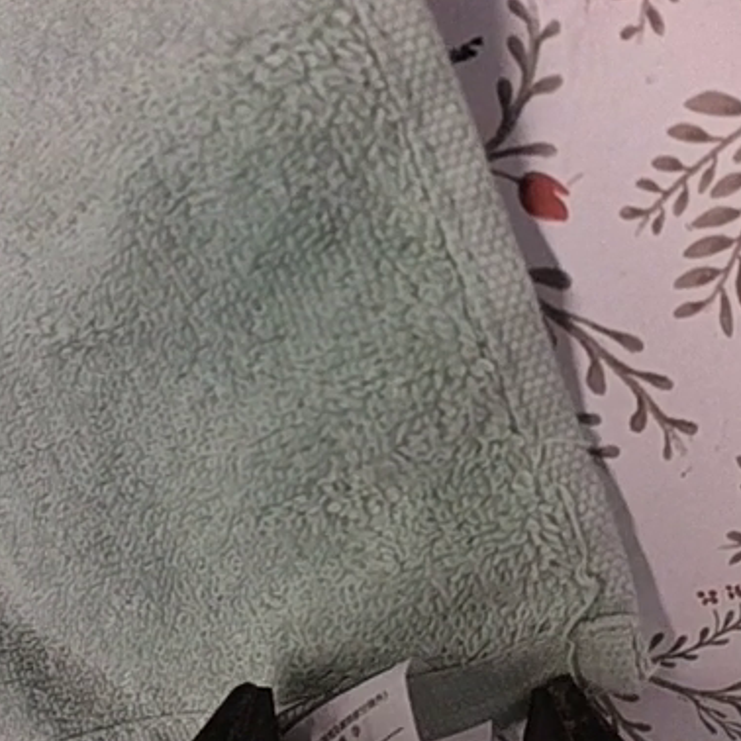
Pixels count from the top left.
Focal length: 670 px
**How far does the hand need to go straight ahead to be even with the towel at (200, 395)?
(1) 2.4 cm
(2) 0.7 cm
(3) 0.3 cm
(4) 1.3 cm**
(1)

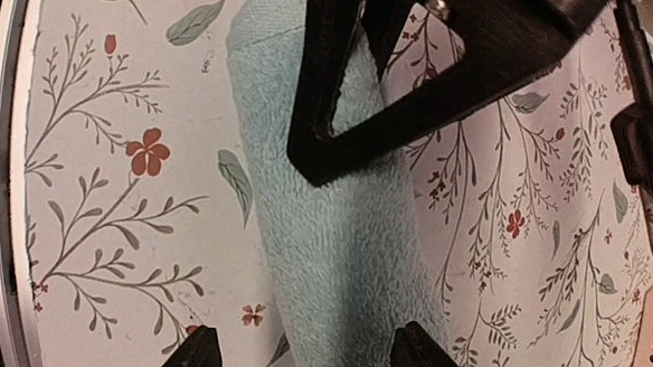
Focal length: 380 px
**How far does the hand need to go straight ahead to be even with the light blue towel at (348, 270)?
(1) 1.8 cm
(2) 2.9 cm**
(1)

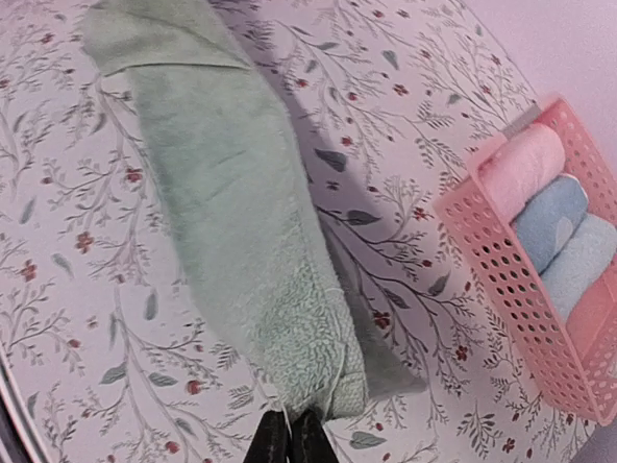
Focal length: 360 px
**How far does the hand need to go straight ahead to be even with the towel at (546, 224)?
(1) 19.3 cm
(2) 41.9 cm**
(1)

